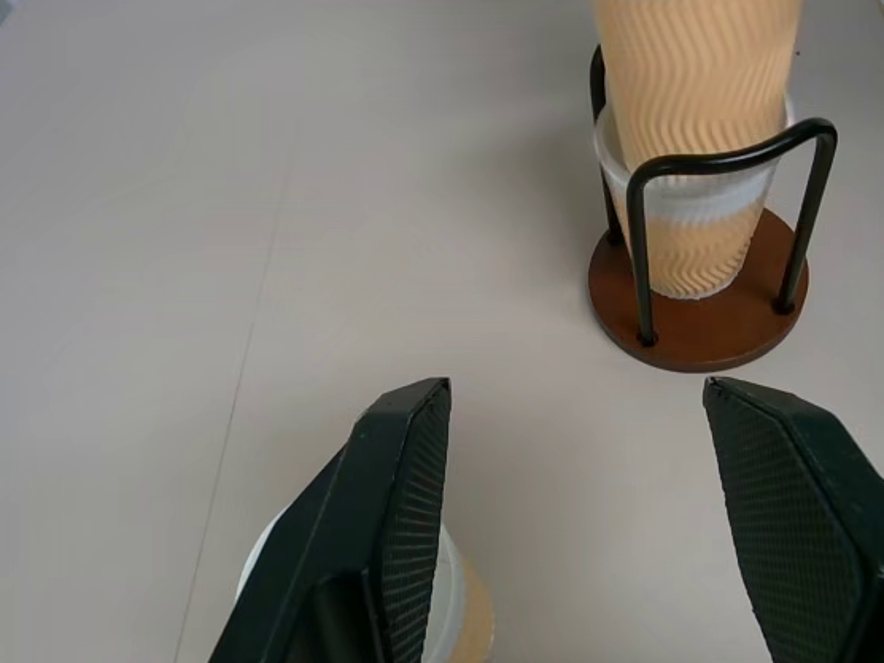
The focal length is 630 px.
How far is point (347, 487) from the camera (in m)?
0.068
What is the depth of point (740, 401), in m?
0.091
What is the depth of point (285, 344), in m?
0.342
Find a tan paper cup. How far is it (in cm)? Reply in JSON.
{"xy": [697, 38], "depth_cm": 17.6}
